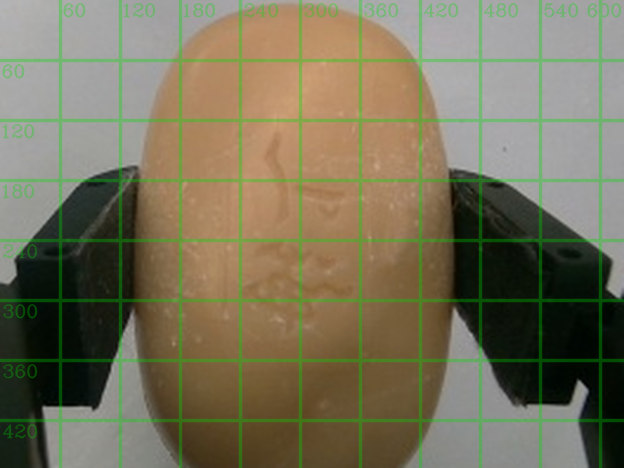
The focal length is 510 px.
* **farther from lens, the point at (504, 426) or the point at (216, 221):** the point at (504, 426)
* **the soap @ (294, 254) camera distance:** 8.4 cm
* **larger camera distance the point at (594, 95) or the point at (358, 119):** the point at (594, 95)
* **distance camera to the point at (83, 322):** 7.3 cm
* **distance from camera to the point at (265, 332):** 8.3 cm
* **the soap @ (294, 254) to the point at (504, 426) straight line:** 13.5 cm
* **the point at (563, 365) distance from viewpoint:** 8.1 cm
